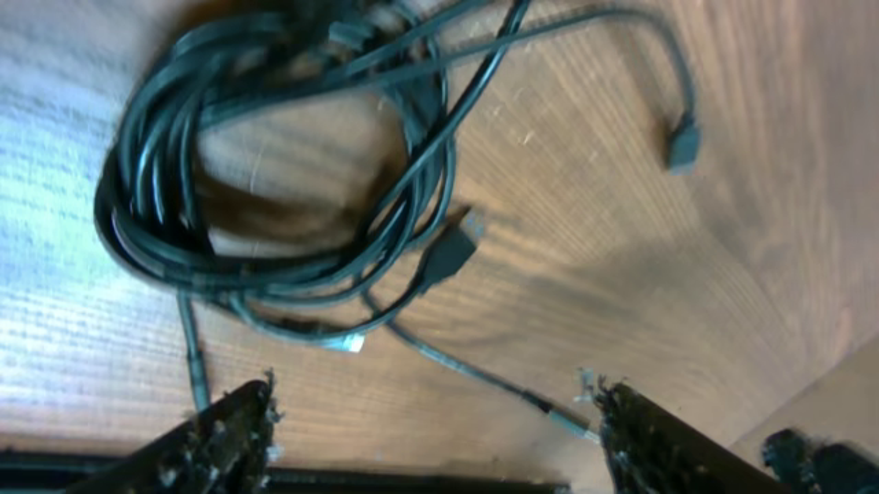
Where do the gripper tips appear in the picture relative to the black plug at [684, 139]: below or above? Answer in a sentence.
The gripper tips appear below the black plug at [684, 139] in the picture.

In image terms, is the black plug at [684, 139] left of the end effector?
No

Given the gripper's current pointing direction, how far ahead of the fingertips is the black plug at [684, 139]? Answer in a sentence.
For the fingertips to be even with the black plug at [684, 139], the arm must advance 16.0 centimetres.

